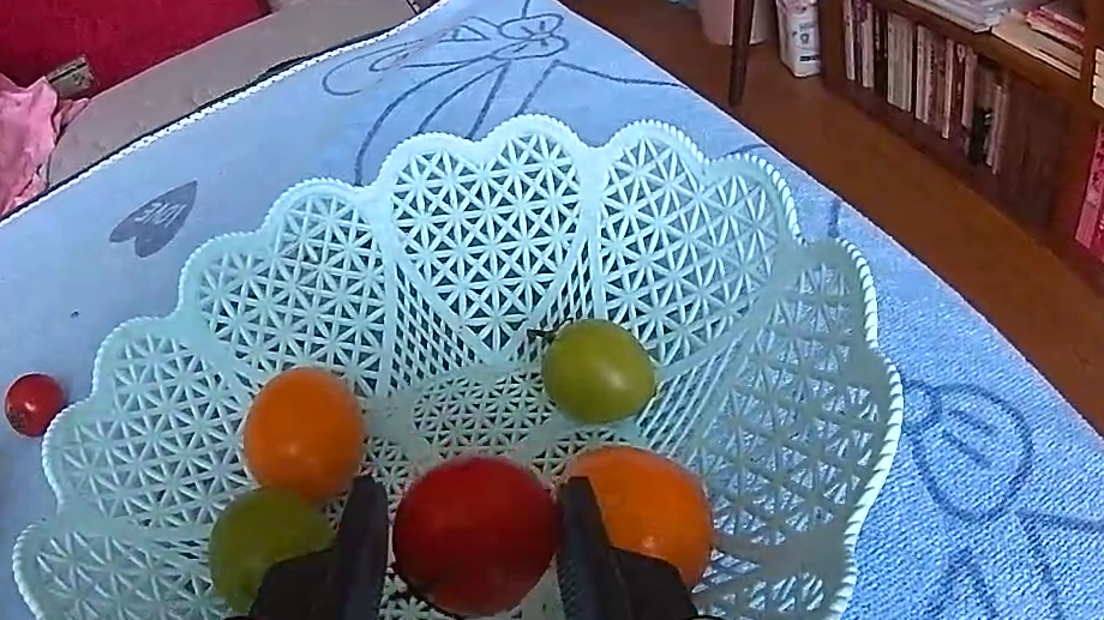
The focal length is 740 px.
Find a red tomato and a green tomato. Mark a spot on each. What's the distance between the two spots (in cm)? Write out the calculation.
Red tomato: pixel (475, 534), depth ~ 11.2 cm
Green tomato: pixel (263, 528), depth ~ 17.5 cm
Gap across the image ~ 5.5 cm
Depth gap = 17.5 - 11.2 = 6.3 cm
Straight-line distance = sqrt(gap across the image**2 + depth gap**2) = sqrt(5.5**2 + 6.3**2) = 8.4 cm
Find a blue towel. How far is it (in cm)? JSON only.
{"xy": [1015, 560], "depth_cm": 13.7}
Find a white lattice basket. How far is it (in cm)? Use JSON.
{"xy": [415, 284], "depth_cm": 24.9}
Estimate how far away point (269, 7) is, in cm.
295.5
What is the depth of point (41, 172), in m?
1.666
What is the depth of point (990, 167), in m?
1.218
